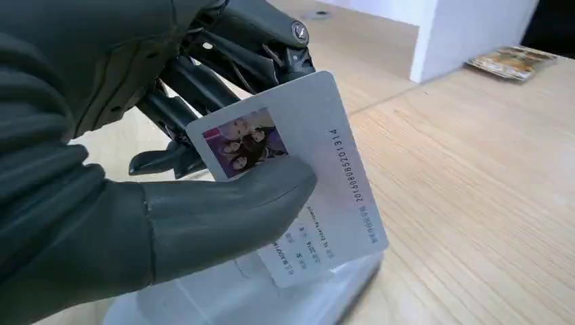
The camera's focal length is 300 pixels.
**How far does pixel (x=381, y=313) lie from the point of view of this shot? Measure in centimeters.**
15.9

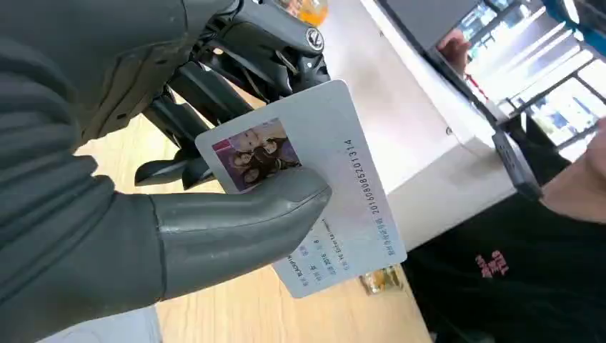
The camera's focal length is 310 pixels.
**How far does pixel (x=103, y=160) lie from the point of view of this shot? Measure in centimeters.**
30.7

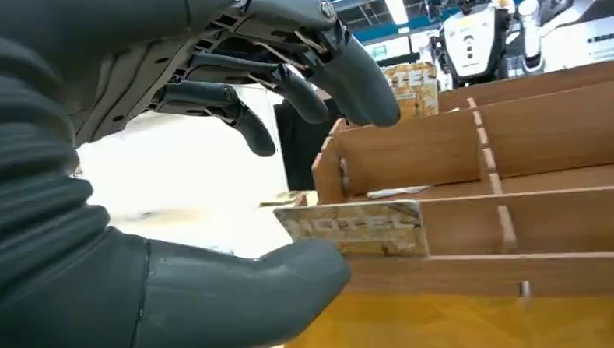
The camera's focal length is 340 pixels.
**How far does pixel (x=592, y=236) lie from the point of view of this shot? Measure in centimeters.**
14.3

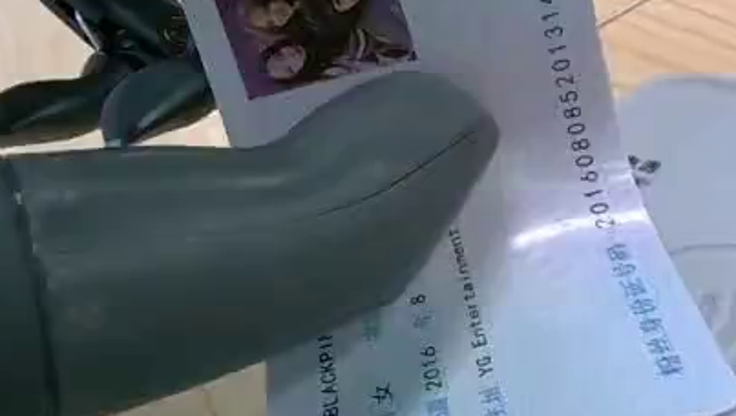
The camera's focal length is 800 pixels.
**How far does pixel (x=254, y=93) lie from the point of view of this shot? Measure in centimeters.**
12.0

